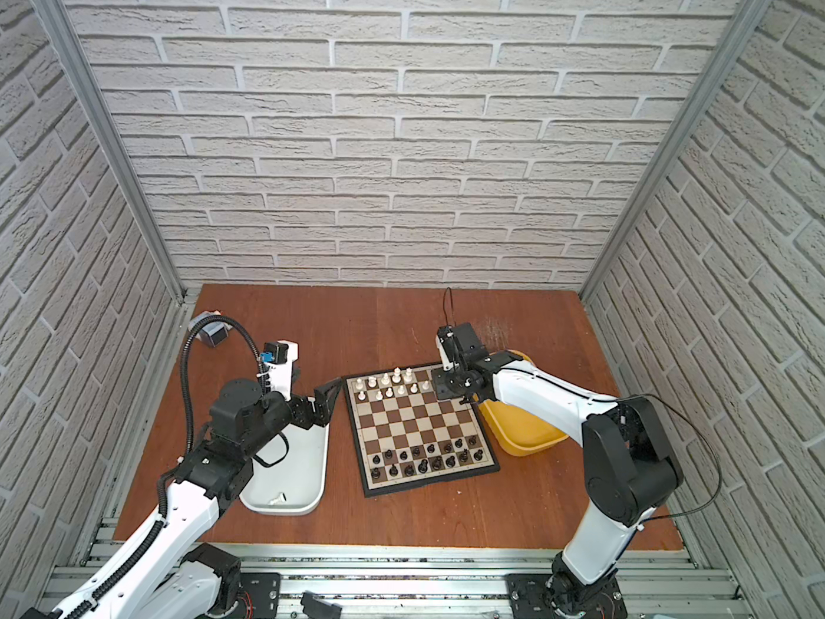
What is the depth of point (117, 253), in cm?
97.0
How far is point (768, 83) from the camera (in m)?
0.724
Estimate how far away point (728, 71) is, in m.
0.803
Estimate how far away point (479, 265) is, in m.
1.221
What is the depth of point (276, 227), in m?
1.122
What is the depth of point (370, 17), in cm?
76.3
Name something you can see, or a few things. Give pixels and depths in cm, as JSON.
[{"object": "small black bracket", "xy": [315, 607], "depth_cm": 72.9}]
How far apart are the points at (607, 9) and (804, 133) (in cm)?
37.6
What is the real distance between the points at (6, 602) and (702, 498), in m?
1.253
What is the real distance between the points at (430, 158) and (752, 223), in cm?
61.3
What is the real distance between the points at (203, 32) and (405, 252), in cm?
65.7
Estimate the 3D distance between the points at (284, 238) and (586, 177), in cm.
76.5
